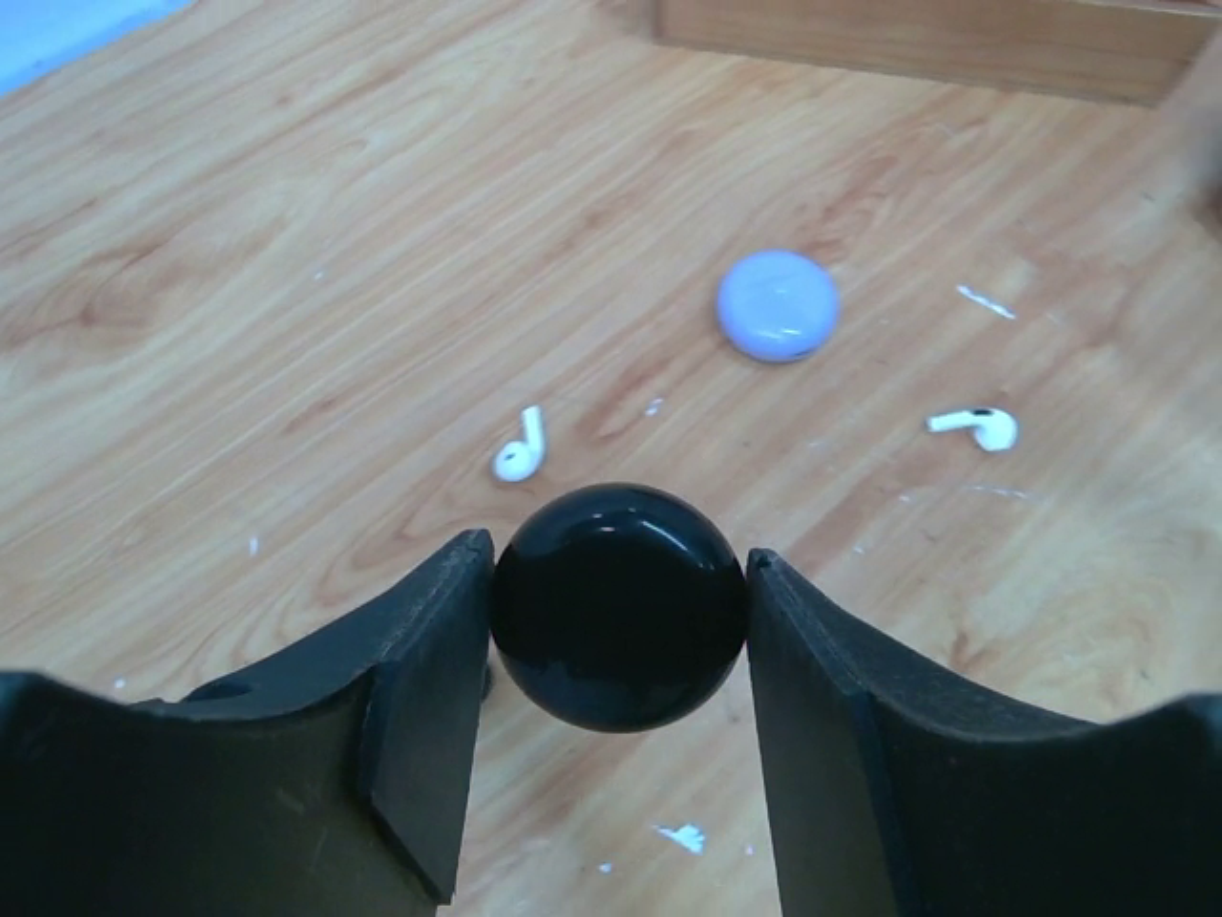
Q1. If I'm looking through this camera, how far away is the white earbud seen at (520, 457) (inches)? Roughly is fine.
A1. It's 11 inches away.

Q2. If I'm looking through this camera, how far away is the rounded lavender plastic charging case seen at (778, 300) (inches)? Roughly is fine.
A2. It's 12 inches away.

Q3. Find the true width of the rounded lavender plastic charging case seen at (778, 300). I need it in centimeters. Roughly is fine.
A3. My estimate is 5 centimeters.

